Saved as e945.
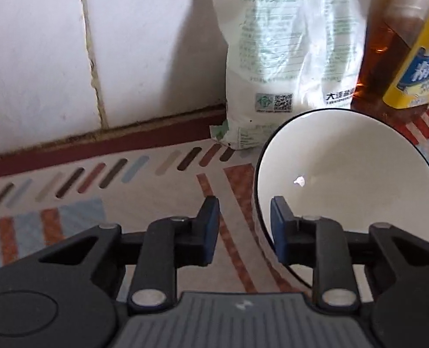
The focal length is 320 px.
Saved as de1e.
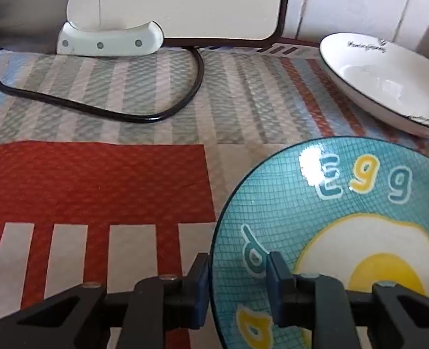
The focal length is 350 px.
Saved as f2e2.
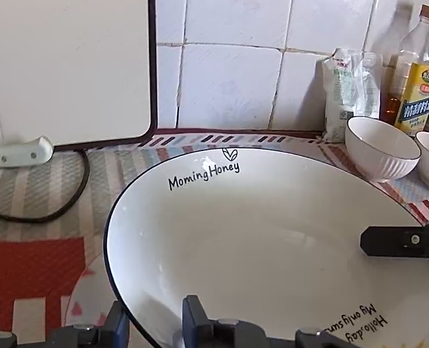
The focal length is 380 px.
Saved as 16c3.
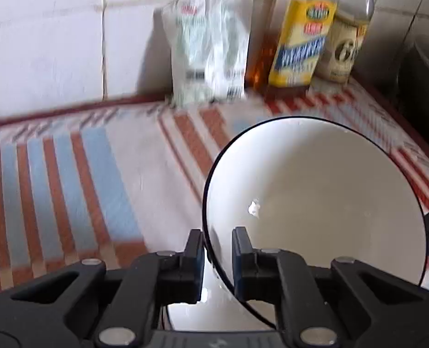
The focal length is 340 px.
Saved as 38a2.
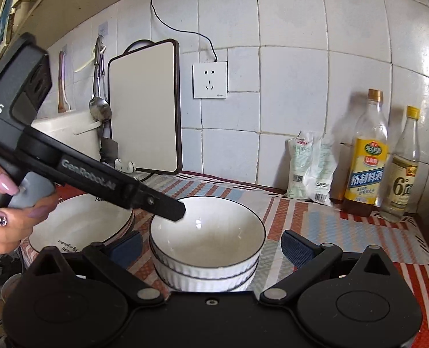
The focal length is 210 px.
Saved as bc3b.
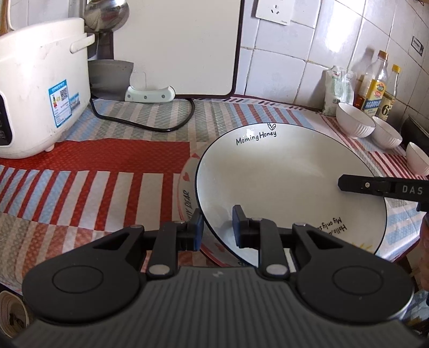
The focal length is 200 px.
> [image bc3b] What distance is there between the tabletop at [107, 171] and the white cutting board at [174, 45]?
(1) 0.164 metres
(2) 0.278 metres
(2) 0.278 metres
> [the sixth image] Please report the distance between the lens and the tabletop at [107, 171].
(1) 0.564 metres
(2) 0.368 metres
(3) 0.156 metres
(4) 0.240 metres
(4) 0.240 metres
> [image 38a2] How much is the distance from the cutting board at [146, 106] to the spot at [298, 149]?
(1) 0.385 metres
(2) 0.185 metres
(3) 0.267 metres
(1) 0.385 metres
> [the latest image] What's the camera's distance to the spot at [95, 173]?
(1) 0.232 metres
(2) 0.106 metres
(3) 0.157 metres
(1) 0.232 metres
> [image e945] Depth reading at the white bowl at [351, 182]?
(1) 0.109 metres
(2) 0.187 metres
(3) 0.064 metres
(2) 0.187 metres
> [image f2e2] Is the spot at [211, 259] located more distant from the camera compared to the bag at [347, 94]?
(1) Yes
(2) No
(2) No
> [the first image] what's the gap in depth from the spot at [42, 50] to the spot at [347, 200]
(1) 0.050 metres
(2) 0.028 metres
(2) 0.028 metres
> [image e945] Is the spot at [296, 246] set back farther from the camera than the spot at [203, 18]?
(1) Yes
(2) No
(2) No
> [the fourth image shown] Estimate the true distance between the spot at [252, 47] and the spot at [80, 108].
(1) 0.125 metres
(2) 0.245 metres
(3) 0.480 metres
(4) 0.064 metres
(2) 0.245 metres
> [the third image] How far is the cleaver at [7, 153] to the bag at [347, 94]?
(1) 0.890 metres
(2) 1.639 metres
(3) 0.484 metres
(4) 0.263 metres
(3) 0.484 metres
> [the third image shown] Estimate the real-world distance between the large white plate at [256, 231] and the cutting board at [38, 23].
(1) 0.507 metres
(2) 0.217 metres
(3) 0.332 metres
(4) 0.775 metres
(3) 0.332 metres
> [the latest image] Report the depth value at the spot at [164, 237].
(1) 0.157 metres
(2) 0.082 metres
(2) 0.082 metres
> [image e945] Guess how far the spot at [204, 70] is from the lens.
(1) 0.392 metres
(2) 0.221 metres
(2) 0.221 metres
